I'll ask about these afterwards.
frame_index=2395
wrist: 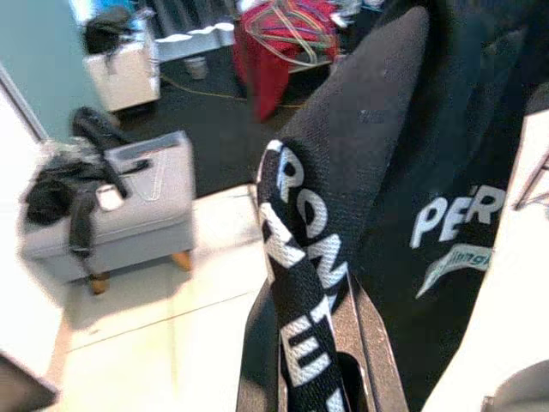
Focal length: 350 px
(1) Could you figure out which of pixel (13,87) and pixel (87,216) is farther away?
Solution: pixel (13,87)
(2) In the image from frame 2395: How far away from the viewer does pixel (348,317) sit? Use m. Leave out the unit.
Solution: 0.072
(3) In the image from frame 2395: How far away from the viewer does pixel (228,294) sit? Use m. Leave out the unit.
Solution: 1.127
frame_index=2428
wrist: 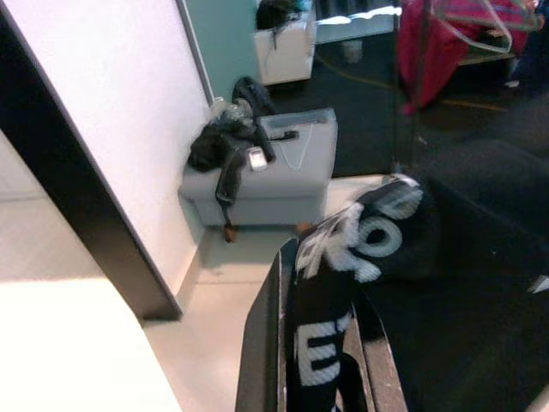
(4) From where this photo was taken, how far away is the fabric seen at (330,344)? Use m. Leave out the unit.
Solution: 0.069
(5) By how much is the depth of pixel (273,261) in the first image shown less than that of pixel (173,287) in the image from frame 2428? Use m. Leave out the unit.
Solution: 1.030
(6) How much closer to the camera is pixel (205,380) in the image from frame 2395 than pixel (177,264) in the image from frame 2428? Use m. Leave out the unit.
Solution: 0.178
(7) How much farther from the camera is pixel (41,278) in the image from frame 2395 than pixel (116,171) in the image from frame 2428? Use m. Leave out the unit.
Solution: 0.139
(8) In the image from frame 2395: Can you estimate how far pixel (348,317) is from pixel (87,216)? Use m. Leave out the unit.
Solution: 1.066
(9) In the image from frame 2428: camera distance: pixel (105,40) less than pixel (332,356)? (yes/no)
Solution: no
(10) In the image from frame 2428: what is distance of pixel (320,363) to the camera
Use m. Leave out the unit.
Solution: 0.068
